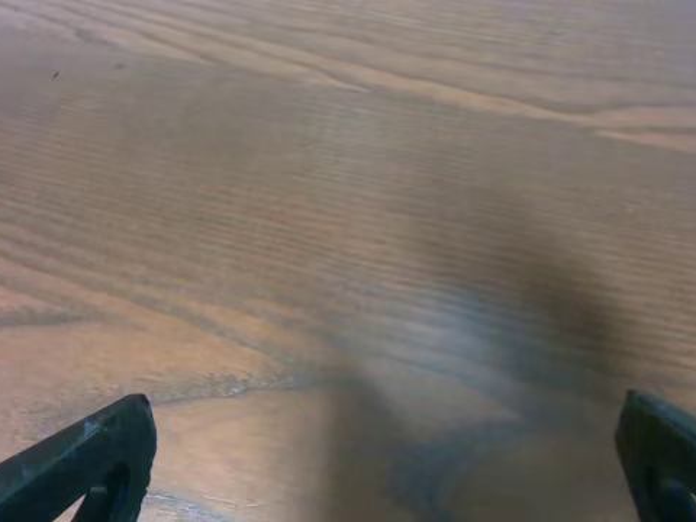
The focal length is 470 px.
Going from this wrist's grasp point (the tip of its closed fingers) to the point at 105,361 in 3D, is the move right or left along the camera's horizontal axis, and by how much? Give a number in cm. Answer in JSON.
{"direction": "left", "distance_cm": 10.7}

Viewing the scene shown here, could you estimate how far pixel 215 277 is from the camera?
221 millimetres

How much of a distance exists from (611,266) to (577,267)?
17 mm

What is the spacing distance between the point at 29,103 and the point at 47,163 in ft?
0.178

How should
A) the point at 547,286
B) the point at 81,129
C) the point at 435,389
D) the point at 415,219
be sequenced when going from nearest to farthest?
the point at 435,389 → the point at 547,286 → the point at 415,219 → the point at 81,129

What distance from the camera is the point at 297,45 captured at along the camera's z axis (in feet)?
1.033

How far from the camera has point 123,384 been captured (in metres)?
0.196

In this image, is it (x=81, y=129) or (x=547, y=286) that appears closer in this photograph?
(x=547, y=286)

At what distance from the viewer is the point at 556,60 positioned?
0.304 metres

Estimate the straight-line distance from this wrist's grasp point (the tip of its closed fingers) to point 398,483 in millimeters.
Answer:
92

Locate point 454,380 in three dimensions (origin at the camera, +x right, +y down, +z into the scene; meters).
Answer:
(0.044, 0.050, 0.192)

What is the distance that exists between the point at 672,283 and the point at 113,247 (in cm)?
26.8

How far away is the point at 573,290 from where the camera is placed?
0.698 feet

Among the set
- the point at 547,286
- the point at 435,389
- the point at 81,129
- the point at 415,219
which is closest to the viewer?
the point at 435,389

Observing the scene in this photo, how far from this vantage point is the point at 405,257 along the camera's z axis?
0.739ft

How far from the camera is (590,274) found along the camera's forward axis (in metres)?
0.217

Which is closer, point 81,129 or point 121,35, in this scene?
point 81,129

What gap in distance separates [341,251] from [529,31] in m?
0.227

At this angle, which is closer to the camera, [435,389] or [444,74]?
[435,389]

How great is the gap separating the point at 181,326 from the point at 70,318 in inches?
1.94

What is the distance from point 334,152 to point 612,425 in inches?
7.39

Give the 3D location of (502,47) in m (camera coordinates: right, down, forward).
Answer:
(0.106, -0.146, 0.312)

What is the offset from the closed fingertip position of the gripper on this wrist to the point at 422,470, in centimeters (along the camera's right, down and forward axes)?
(2.2, 4.4, 8.0)

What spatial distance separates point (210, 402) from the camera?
19.1cm

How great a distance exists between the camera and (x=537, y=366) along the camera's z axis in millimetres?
194

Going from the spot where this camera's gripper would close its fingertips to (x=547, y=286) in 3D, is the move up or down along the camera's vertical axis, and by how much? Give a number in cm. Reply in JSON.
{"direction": "up", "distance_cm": 2.3}

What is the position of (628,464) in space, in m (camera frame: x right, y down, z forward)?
(0.055, 0.040, 0.088)
